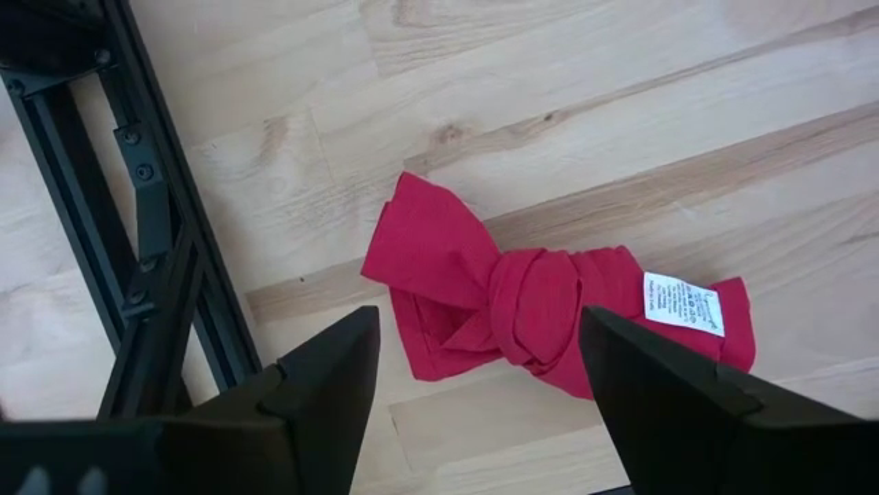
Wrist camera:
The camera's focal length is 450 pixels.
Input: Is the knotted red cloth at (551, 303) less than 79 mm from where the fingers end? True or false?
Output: false
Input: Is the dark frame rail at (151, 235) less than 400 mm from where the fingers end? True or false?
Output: true
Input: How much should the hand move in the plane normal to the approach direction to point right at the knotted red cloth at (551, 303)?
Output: right: 42 mm / down: 43 mm
